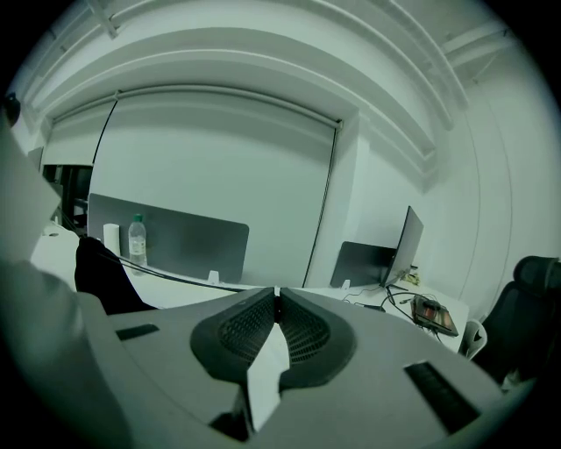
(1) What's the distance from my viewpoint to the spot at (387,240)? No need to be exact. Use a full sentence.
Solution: The range from the camera to the spot at (387,240) is 76 centimeters.
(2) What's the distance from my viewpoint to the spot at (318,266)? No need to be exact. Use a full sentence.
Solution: The range from the camera to the spot at (318,266) is 77 centimeters.
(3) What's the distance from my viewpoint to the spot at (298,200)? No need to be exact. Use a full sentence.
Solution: The range from the camera to the spot at (298,200) is 78 centimeters.
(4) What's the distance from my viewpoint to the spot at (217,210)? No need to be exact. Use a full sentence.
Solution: The range from the camera to the spot at (217,210) is 67 centimeters.
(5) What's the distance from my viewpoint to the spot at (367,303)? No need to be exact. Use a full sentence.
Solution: The range from the camera to the spot at (367,303) is 51 centimeters.
